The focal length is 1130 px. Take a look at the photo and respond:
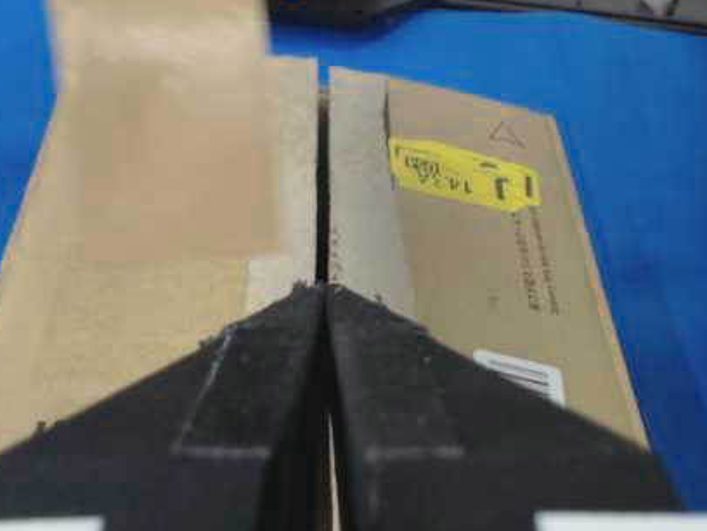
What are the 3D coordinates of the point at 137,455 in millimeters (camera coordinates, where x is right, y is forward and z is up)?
(-19, 98, -17)

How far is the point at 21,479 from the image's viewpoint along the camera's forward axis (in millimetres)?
93

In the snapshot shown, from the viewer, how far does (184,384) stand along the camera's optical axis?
117 millimetres

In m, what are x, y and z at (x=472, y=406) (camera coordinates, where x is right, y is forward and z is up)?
(0.012, 0.110, -0.014)

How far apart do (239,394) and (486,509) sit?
0.110ft

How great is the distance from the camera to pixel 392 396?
114 mm

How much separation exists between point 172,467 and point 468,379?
0.037 meters

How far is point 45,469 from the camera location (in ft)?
0.312

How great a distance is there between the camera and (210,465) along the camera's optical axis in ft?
0.303

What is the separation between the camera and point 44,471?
0.311 feet

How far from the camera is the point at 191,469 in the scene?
3.70 inches

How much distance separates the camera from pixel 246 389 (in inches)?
4.31

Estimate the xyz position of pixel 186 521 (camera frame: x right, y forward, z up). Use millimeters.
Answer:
(-13, 86, -20)

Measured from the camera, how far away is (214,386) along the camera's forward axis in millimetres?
116
